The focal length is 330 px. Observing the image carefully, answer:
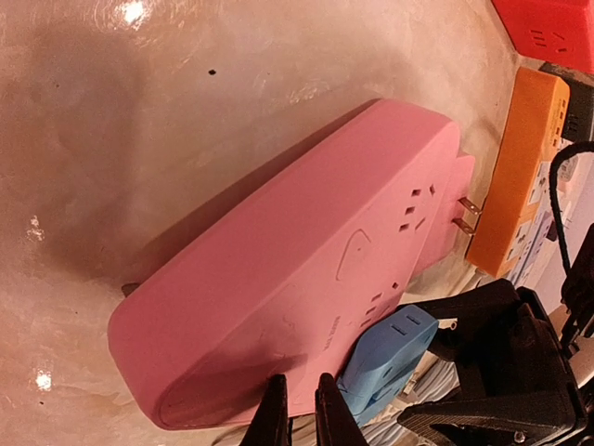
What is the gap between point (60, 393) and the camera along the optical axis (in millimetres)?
99

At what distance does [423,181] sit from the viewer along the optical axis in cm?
10.2

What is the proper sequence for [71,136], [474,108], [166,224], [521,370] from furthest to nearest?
[474,108], [521,370], [166,224], [71,136]

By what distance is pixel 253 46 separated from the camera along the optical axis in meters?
0.09

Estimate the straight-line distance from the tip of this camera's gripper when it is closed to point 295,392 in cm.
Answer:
1.6

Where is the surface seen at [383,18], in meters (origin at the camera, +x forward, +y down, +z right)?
(0.104, -0.077, 0.032)

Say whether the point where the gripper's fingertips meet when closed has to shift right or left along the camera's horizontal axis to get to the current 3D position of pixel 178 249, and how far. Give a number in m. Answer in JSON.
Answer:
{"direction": "left", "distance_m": 0.041}

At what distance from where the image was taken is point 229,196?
106mm

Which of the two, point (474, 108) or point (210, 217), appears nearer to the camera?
point (210, 217)

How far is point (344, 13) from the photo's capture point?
9.6 cm

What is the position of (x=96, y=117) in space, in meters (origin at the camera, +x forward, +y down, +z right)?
(0.072, -0.028, -0.053)

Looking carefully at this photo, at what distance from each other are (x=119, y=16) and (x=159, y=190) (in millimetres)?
52

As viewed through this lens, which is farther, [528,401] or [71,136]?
[528,401]

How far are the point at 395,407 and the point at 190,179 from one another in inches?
9.05

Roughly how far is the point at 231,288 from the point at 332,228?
1.11 inches

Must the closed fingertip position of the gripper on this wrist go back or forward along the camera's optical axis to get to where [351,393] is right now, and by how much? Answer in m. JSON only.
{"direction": "forward", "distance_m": 0.028}

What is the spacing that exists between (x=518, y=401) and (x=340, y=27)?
169 millimetres

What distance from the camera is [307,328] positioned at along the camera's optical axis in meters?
0.09

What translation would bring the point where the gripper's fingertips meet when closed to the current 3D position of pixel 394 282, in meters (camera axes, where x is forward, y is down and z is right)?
(0.029, -0.028, 0.037)

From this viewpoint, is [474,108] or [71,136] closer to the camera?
[71,136]

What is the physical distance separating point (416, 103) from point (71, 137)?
133 millimetres

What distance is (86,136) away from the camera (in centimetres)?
7.3

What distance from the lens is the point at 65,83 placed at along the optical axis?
0.06 m

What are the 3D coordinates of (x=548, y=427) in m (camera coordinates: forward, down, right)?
(0.098, 0.094, 0.116)

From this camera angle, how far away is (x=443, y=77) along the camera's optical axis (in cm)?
13.6

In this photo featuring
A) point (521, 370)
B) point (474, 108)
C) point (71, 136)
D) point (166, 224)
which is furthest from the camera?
point (474, 108)

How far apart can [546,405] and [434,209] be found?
0.11m
